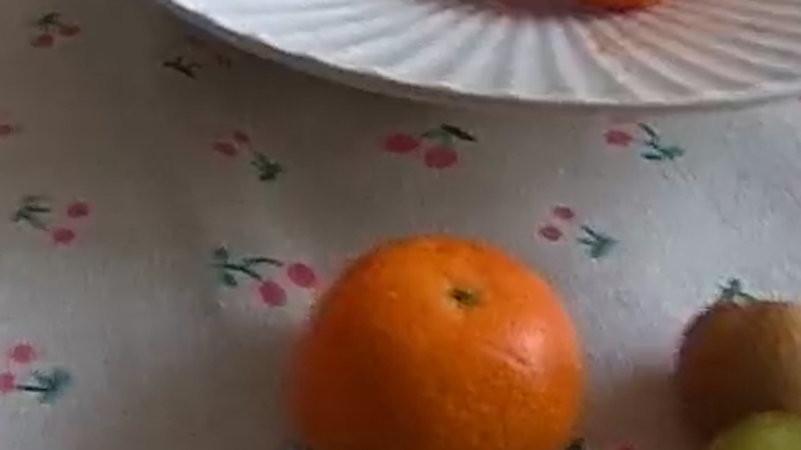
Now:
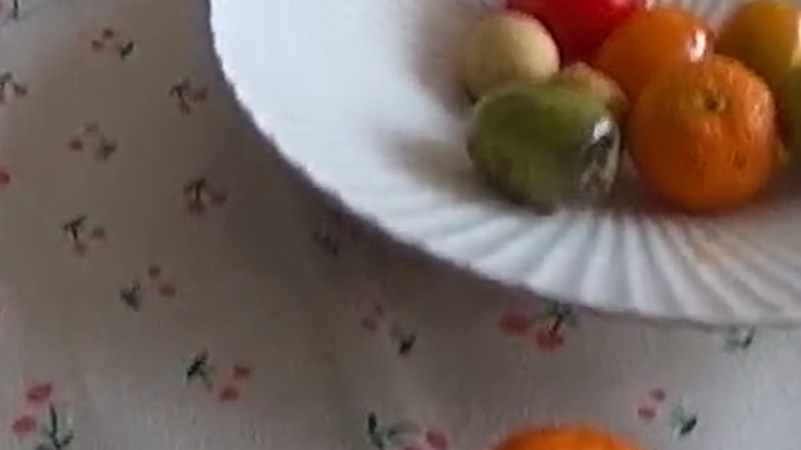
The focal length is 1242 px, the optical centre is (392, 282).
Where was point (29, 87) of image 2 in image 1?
out of view
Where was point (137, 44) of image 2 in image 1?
out of view
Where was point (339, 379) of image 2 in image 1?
[190, 211]
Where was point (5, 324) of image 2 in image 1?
out of view
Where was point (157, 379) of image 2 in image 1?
out of view
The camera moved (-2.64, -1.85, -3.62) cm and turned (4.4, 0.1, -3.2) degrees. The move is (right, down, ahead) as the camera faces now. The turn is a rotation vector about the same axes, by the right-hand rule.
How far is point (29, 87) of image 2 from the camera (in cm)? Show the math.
Same point in image 1: out of view, so can't triangulate
Depth by eye ~ 32.8 cm
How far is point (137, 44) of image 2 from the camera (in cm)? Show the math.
Same point in image 1: out of view, so can't triangulate
Depth by eye ~ 34.6 cm
